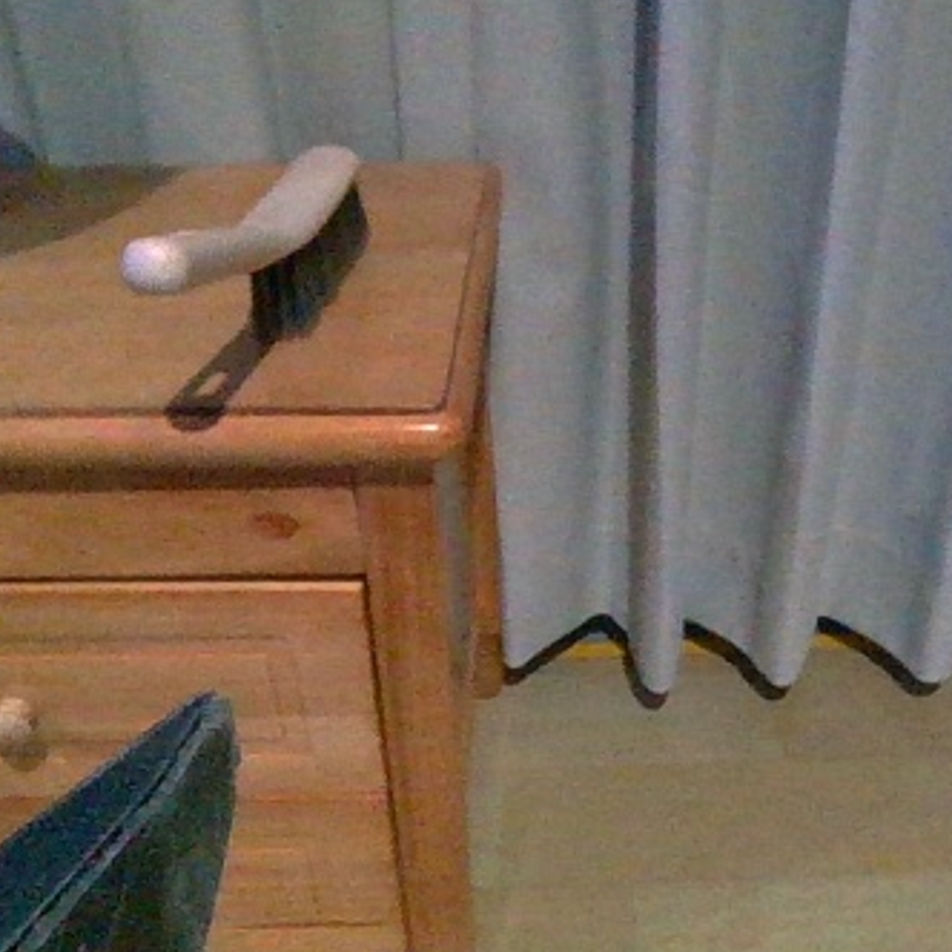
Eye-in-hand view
Operator: What's the horizontal offset of the pale handle @ <170, 265> from the tool tip in this view? [centimetres]
Robot: The left-right offset of the pale handle @ <170, 265> with respect to the end effector is 17.9 cm left.
Operator: How far forward of the tool tip is the pale handle @ <170, 265>, along the tool axis? [centimetres]
Robot: Measured along the approach axis, the fingertips are short of the pale handle @ <170, 265> by 35.8 cm.
